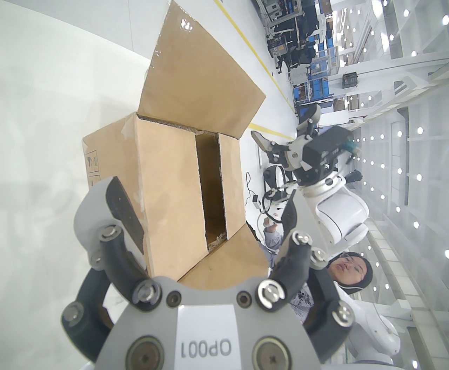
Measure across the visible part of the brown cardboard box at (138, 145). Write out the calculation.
True size: about 31.1 cm
Endpoints: (83, 146), (238, 144)
Apparent size = sqrt((238 - 83)^2 + (146 - 144)^2) = 155 px
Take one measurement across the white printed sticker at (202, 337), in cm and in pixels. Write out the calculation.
True size: about 1.9 cm
Endpoints: (176, 337), (238, 337)
Apparent size = 238 - 176 = 62 px
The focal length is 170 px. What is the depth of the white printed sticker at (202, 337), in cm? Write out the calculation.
Distance = focal length * true size / apparent size = 170 * 1.9 / 62 = 5.2 cm
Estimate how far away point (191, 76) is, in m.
0.190
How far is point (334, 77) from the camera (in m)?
5.846
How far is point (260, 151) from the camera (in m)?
3.333
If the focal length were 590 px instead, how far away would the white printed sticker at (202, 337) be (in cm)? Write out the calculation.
Distance = focal length * true size / apparent size = 590 * 1.9 / 62 = 18.1 cm
